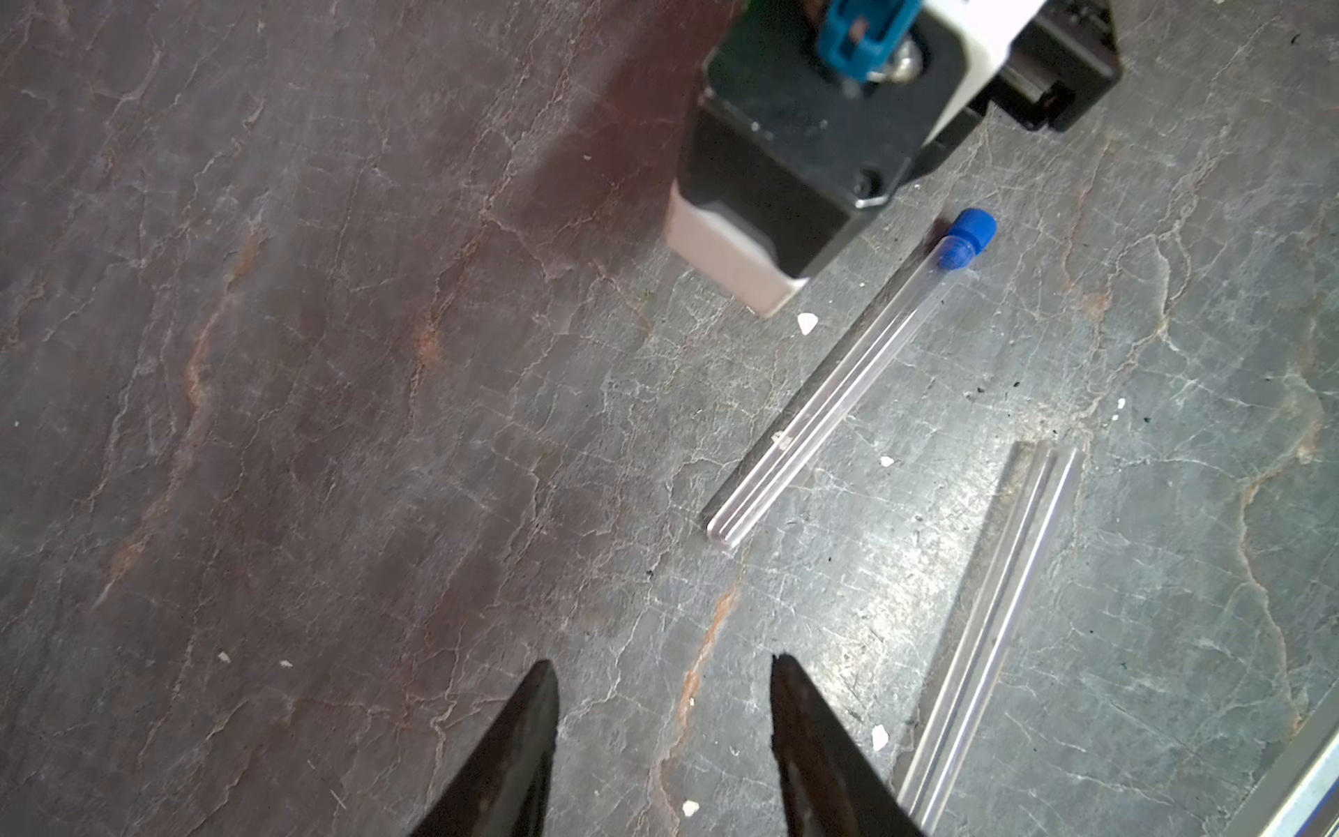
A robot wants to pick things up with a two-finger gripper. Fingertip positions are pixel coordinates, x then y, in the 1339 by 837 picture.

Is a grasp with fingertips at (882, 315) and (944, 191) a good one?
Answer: No

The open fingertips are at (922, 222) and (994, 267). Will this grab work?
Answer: Yes

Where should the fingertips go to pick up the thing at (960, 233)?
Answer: [[918, 222], [995, 274]]

